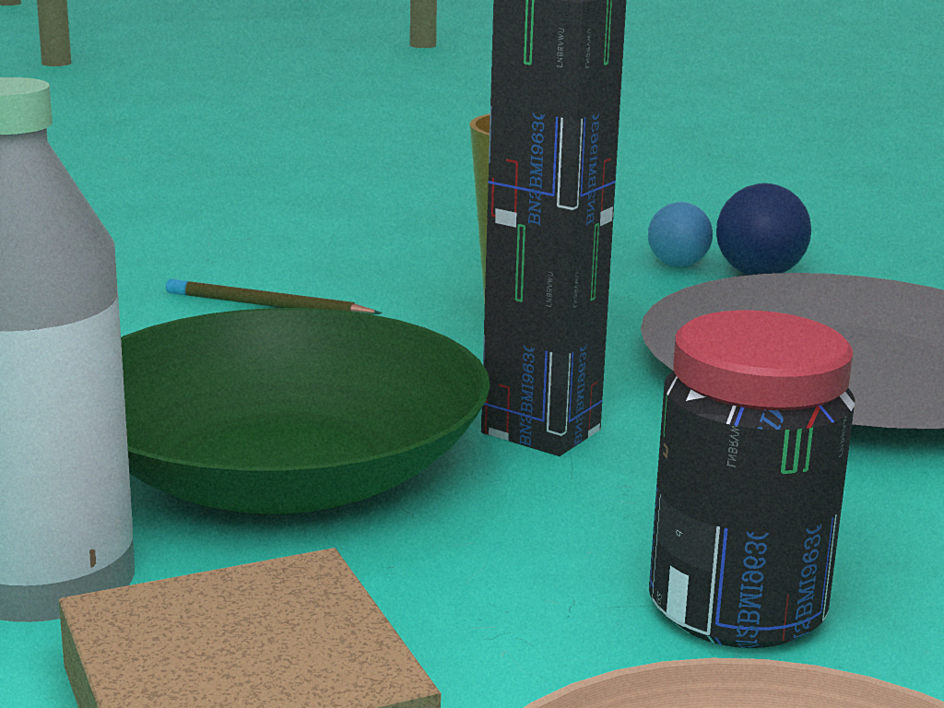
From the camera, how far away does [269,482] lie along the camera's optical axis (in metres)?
0.586

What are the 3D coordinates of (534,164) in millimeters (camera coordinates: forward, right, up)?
(659, 26, 81)

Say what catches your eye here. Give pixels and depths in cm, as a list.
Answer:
- pen [261,297]: 87.1 cm
- bowl [292,406]: 72.7 cm

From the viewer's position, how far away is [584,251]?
0.672m

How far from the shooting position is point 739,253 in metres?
0.922

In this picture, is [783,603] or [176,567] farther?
[176,567]

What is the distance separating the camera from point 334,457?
2.238ft

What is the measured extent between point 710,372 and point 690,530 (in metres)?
0.059

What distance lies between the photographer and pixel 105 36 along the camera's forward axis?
164.7cm

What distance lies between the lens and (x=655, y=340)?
31.12 inches

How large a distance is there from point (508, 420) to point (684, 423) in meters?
0.185

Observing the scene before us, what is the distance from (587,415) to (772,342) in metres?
0.186

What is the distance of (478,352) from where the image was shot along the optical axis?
816 mm

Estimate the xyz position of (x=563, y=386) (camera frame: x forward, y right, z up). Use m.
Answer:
(0.685, 0.041, -0.014)

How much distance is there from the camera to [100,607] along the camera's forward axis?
51.5cm

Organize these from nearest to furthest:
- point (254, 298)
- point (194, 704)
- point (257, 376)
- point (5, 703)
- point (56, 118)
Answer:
point (194, 704)
point (5, 703)
point (257, 376)
point (254, 298)
point (56, 118)

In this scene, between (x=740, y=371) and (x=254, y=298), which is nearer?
(x=740, y=371)

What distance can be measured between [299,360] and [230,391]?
37 mm
